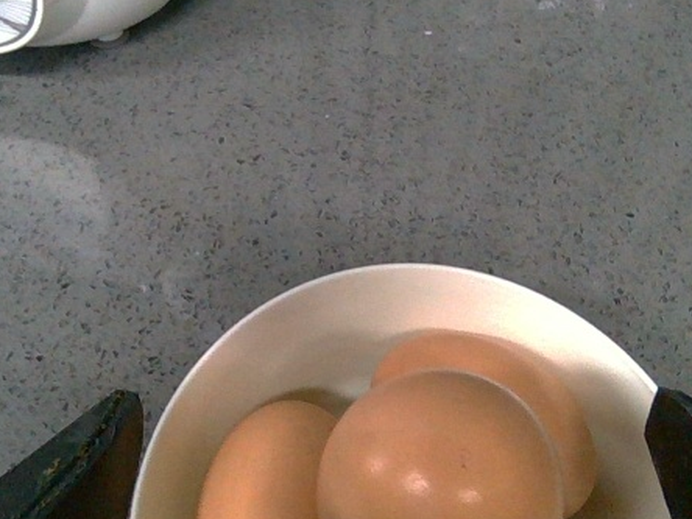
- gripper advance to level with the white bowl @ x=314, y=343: 2.0 inches
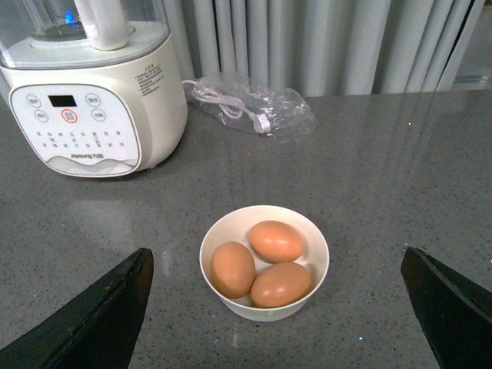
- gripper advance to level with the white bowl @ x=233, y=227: 7.1 inches
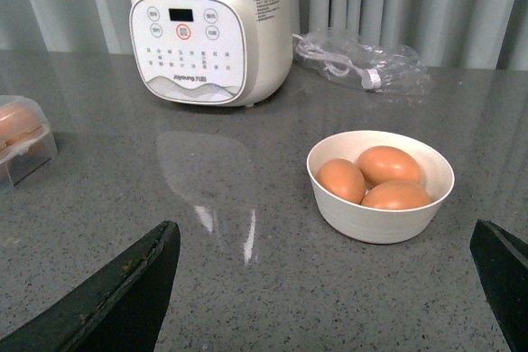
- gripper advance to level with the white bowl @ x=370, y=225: 4.9 inches
